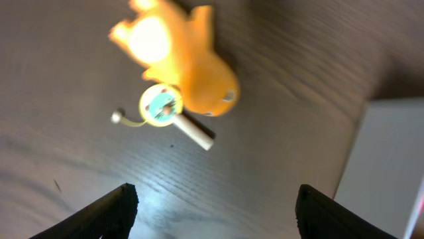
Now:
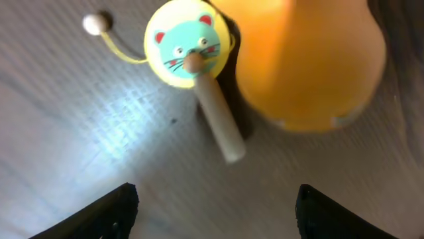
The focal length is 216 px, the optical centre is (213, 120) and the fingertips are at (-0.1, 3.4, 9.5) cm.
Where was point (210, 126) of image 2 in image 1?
[189, 136]
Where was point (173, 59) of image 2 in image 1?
[158, 114]
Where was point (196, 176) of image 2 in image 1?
[198, 172]
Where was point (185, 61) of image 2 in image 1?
[163, 112]
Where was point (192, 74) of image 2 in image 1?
[169, 115]
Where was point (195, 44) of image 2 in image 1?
[165, 102]
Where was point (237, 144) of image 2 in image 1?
[206, 139]
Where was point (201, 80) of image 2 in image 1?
[175, 117]
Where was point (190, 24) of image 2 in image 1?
[159, 95]
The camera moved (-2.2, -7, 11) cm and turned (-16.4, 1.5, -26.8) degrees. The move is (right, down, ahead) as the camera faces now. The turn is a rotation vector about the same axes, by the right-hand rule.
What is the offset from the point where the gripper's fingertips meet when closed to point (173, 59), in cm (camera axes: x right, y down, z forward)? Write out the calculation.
Match in image 1: (158, 114)
Lens distortion: small
With the camera's turn undone = (158, 114) rotated by (16.4, -1.5, 26.8) degrees = (172, 24)
Parallax in y = 24 - 59 = -35 px
Pixels from centre = 24 - 120 = -96 px
Depth = (focal length * move down - pixels from centre * move ahead) / parallax = (216 * (-7) - (-96) * 11) / (-35) = (-1512 - (-1056)) / (-35) = -456 / (-35) = 13.0 cm
Right of the camera = (x - centre x) * depth / focal length = (173 - 213) * 13.0 / 216 = -2.4 cm
Down from the camera = (y - centre y) * depth / focal length = (59 - 120) * 13.0 / 216 = -3.7 cm
From the fingertips = (right, down, depth) - fingertips = (-2.4, -3.7, 13.0) - (-0.1, 3.4, 9.5) = (-2.3, -7.1, 3.5) cm
Between the fingers? no
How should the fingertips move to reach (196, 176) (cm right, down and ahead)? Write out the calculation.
Match in image 1: (198, 172)
Lens distortion: small
With the camera's turn undone = (198, 172) rotated by (16.4, -1.5, 26.8) degrees = (186, 98)
Parallax in y = 98 - 176 = -78 px
Pixels from centre = 98 - 120 = -22 px
Depth = (focal length * move down - pixels from centre * move ahead) / parallax = (216 * (-7) - (-22) * 11) / (-78) = (-1512 - (-242)) / (-78) = -1270 / (-78) = 16.3 cm
Right of the camera = (x - centre x) * depth / focal length = (196 - 213) * 16.3 / 216 = -1.3 cm
Down from the camera = (y - centre y) * depth / focal length = (176 - 120) * 16.3 / 216 = 4.2 cm
From the fingertips = (right, down, depth) - fingertips = (-1.3, 4.2, 16.3) - (-0.1, 3.4, 9.5) = (-1.2, 0.8, 6.8) cm
Between the fingers? no
